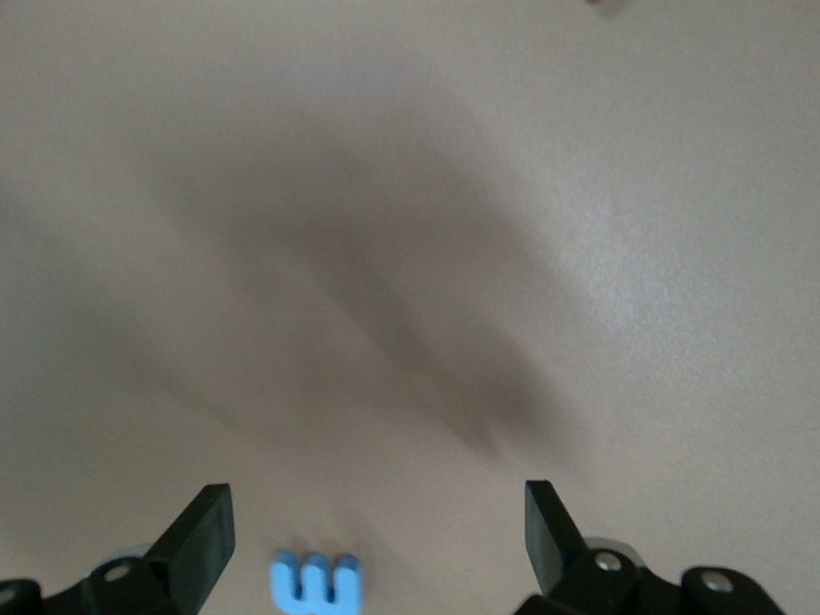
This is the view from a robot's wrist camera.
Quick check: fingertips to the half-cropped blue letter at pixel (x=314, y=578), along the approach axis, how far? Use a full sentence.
The approach depth from the fingertips to the half-cropped blue letter at pixel (x=314, y=578) is about 2.8cm.
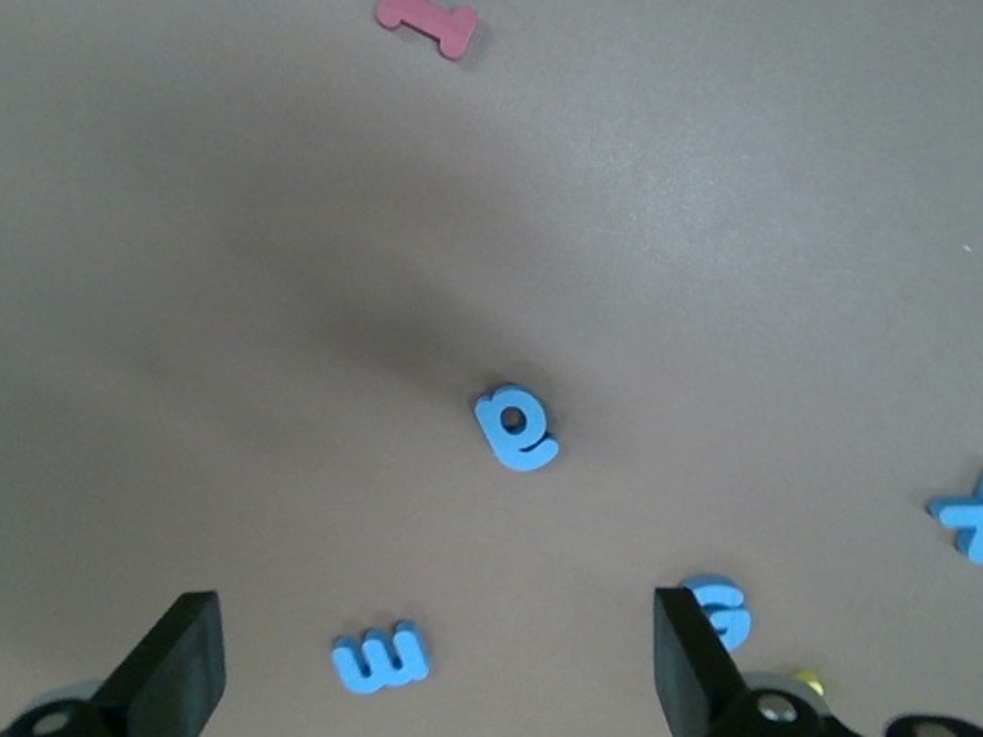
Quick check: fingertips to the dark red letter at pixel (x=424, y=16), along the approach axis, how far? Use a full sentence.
The approach depth from the fingertips to the dark red letter at pixel (x=424, y=16) is about 10.2cm.
